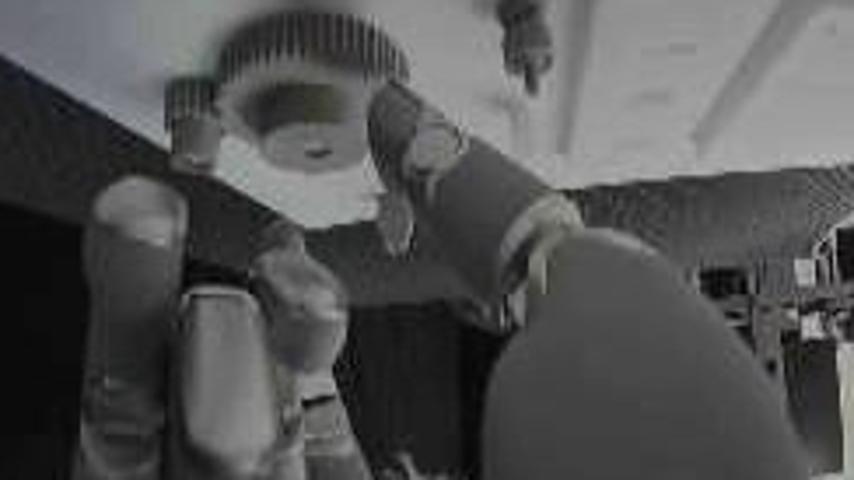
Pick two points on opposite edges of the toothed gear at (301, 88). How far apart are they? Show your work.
Actual size: about 4.1 cm
Edges: (266, 156), (339, 16)
Size in the image = sqrt((339 - 266)^2 + (156 - 16)^2) = 158 px
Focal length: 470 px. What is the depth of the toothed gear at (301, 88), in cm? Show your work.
Depth = focal length * actual size / size in the image = 470 * 4.1 / 158 = 12.2 cm
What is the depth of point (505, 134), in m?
0.192
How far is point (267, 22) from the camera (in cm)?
11.9
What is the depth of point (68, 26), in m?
0.104
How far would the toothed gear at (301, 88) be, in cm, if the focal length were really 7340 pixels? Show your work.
Depth = focal length * actual size / size in the image = 7340 * 4.1 / 158 = 190.5 cm
